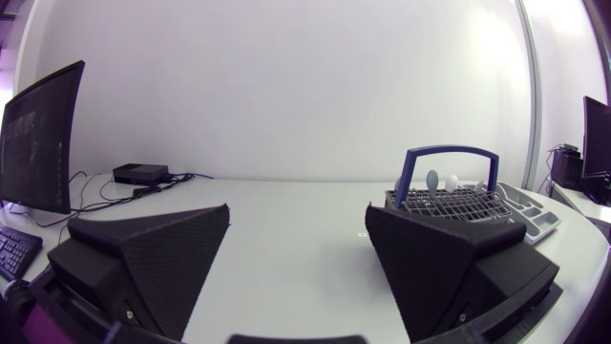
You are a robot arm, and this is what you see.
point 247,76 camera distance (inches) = 29.3
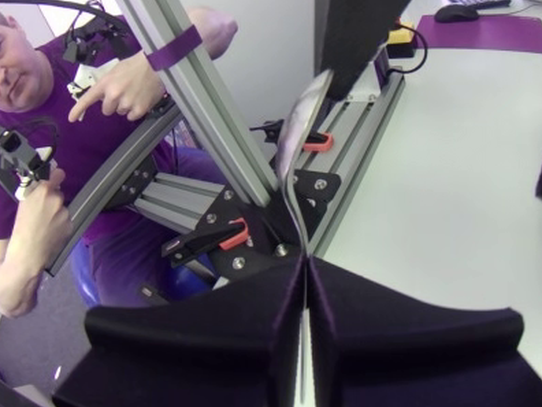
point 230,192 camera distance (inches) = 16.0
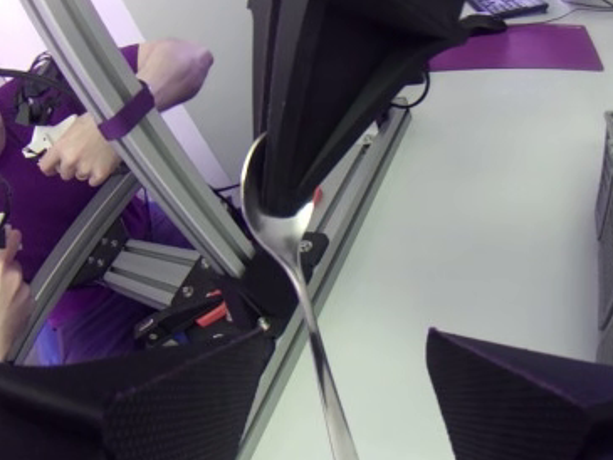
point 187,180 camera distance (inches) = 10.3
